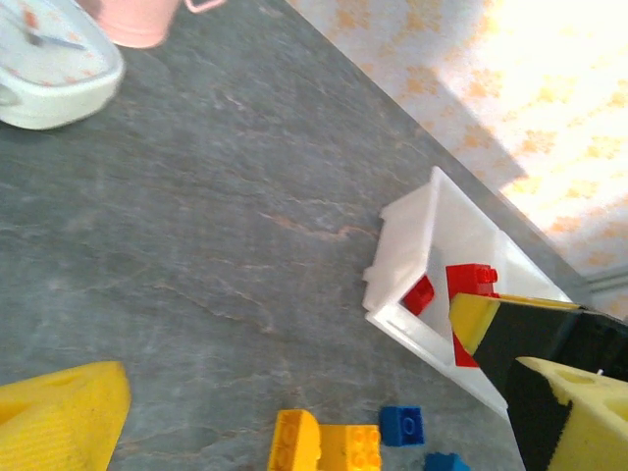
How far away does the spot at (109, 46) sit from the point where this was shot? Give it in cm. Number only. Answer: 27.2
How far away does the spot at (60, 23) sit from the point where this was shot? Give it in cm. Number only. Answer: 26.1
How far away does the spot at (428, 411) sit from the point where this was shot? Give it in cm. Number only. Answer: 38.9
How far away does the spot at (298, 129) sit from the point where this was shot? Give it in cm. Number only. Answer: 42.2
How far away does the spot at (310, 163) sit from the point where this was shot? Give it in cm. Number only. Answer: 41.5
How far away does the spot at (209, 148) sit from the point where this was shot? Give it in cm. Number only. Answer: 34.1
